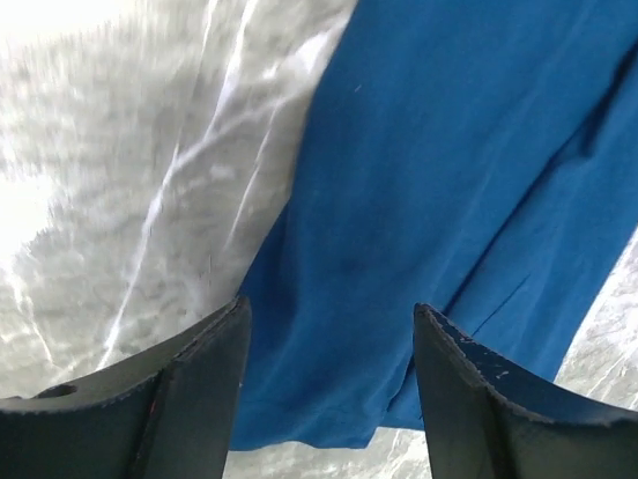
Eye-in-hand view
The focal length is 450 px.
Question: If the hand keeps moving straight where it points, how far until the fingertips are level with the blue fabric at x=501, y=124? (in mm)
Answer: 100mm.

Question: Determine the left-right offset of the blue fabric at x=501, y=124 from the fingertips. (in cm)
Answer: 7.5cm to the right.

